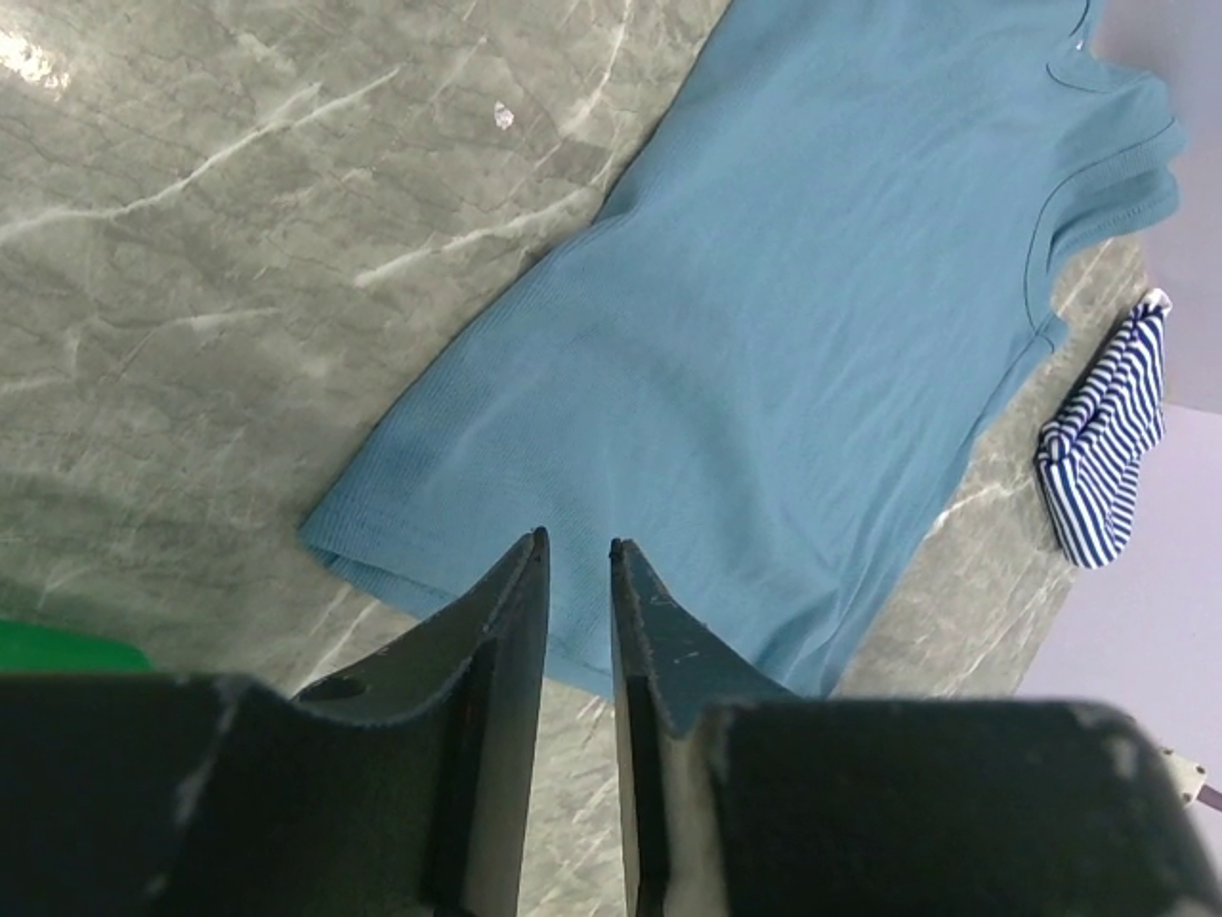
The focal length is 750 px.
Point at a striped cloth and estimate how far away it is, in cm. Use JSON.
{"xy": [1093, 447], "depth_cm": 57.5}
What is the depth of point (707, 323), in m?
0.302
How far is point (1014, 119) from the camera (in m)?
0.398
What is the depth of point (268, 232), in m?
0.191
